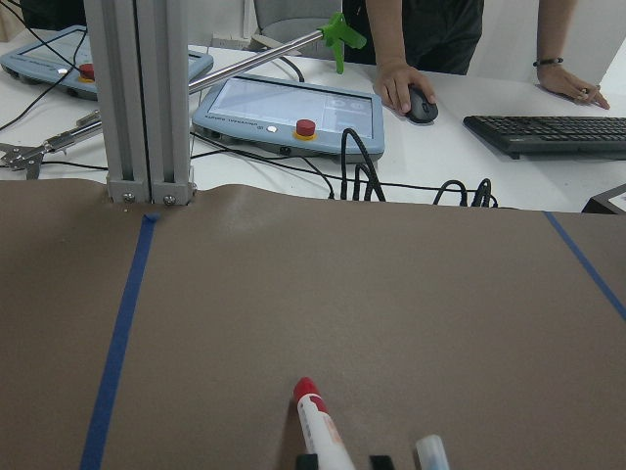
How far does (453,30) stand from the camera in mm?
1079

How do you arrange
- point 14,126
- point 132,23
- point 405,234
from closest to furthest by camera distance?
point 132,23, point 405,234, point 14,126

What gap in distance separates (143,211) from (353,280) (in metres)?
0.186

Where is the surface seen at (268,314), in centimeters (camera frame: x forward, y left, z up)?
(32.7, 3.2, -5.6)

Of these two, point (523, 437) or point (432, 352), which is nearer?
point (523, 437)

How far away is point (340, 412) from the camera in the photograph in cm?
27.8

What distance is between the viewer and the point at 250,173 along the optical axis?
65.2 cm

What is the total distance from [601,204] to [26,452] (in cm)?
66.0

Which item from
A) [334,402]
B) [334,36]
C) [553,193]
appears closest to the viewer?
[334,402]

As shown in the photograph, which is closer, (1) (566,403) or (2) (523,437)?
(2) (523,437)

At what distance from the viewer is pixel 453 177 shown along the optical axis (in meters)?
0.730

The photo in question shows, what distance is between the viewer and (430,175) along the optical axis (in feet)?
2.375

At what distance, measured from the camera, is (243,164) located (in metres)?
0.666

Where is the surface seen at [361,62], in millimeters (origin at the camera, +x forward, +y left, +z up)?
(1095, -117, 421)

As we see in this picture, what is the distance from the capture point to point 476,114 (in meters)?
0.940

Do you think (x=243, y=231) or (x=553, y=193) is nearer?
(x=243, y=231)

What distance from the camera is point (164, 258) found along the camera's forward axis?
1.157ft

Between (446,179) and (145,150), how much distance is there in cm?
50.2

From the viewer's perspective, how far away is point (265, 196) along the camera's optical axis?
16.90 inches

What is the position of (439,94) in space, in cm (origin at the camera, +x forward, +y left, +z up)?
(99.7, -27.8, 31.3)

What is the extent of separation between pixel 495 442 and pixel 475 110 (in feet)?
2.687

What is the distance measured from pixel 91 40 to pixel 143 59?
0.117 ft

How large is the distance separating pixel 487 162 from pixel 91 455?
731 millimetres
